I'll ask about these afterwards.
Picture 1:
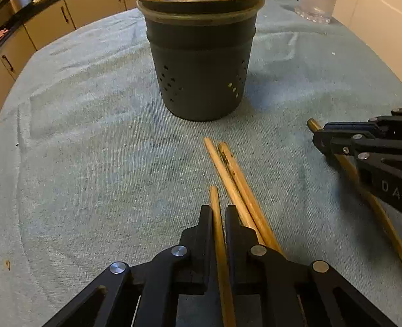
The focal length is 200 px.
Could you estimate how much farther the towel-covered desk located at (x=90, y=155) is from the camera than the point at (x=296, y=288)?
The towel-covered desk located at (x=90, y=155) sits 9.5 centimetres further back.

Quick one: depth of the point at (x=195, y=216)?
Its depth is about 12.7 centimetres.

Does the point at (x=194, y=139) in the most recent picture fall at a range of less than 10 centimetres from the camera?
No

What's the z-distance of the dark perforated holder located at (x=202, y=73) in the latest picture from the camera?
It's about 11.8 centimetres away.

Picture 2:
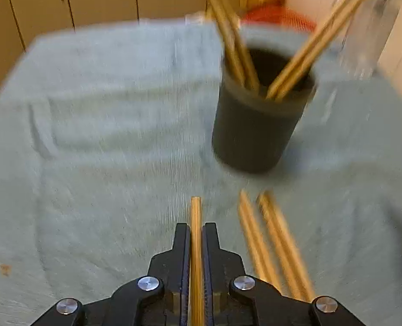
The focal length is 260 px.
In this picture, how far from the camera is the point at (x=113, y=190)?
Looks like 24.3 centimetres.

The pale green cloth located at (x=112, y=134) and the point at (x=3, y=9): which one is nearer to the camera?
That would be the pale green cloth located at (x=112, y=134).

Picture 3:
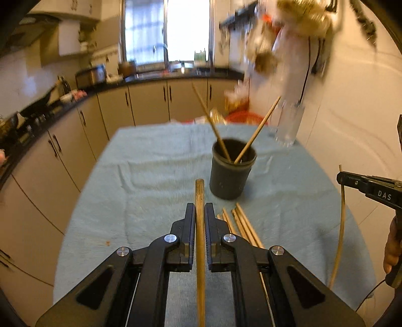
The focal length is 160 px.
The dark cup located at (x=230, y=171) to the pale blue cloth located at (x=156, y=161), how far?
Close to 21.7 centimetres.

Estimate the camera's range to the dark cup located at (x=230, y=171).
I'd estimate 25.4 centimetres.

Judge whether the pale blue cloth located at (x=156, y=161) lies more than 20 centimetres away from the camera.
Yes

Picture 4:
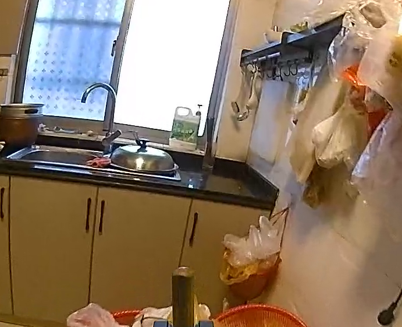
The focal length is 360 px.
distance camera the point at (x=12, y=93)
174.5 centimetres, roughly.

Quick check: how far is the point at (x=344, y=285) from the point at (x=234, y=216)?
It comes to 63.3 centimetres.

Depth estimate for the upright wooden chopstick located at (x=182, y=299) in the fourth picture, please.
Its depth is about 10.1 centimetres.

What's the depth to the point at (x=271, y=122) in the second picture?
Its depth is about 21.2 centimetres.

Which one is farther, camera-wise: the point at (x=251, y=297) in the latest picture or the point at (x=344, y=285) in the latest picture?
That would be the point at (x=251, y=297) in the latest picture.

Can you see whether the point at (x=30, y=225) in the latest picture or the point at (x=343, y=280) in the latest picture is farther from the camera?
The farther one is the point at (x=30, y=225) in the latest picture.

